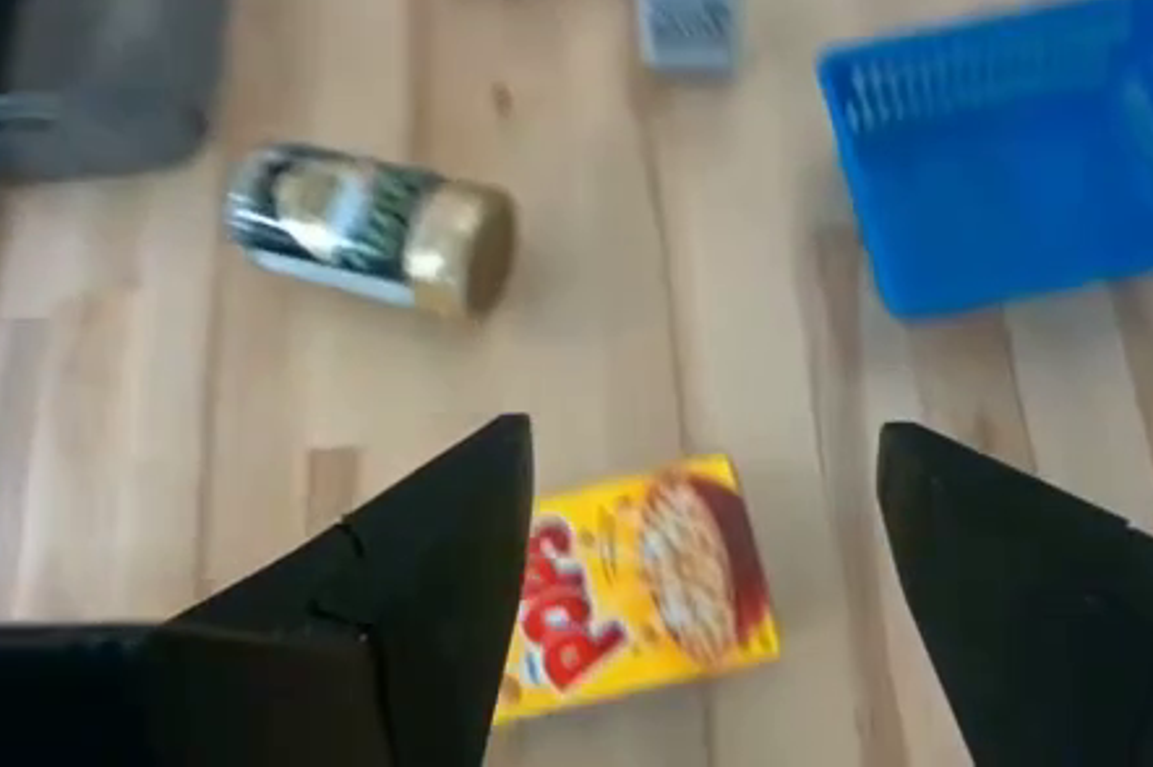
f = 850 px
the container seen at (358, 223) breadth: 51 millimetres
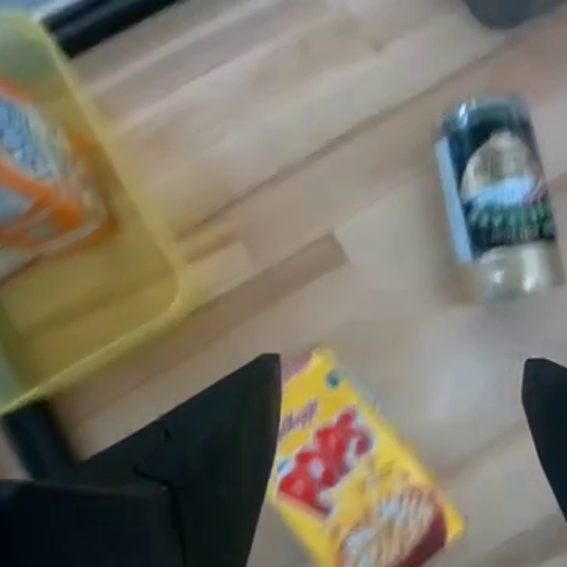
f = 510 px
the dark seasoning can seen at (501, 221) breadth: 55 millimetres
